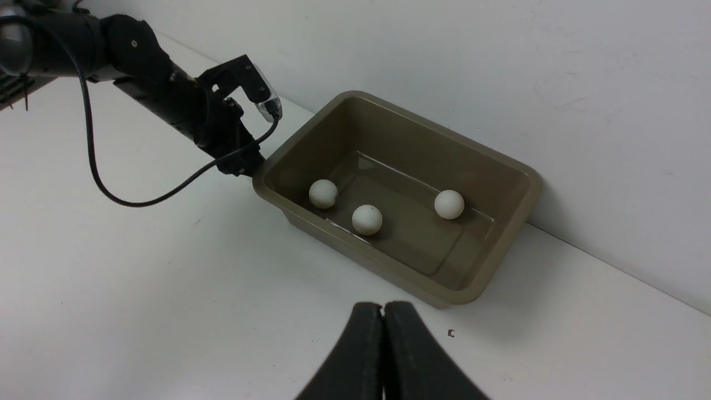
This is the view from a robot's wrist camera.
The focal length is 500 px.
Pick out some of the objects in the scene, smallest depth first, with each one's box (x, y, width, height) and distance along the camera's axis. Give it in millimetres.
white ball: [352, 204, 31, 32]; 660 mm
white ball: [434, 190, 31, 29]; 679 mm
white ball: [309, 179, 29, 30]; 692 mm
brown plastic bin: [253, 92, 289, 215]; 761 mm

